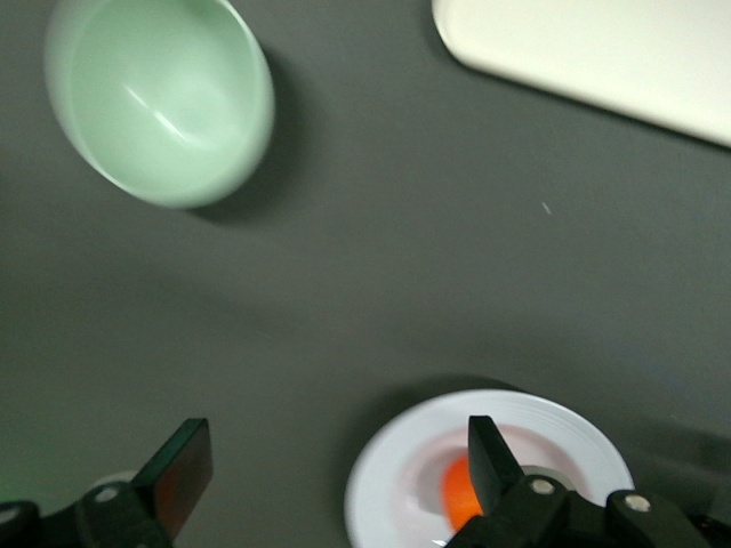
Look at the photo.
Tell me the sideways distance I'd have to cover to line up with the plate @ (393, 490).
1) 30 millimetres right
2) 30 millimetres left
1
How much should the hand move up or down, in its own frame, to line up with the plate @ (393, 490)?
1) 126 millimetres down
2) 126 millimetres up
1
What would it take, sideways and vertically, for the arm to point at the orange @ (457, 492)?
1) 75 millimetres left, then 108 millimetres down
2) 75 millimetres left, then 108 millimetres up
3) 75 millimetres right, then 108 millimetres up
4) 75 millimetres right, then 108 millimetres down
4
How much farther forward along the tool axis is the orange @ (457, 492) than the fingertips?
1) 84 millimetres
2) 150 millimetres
2
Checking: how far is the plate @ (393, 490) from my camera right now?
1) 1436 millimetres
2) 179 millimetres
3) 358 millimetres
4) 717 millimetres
3
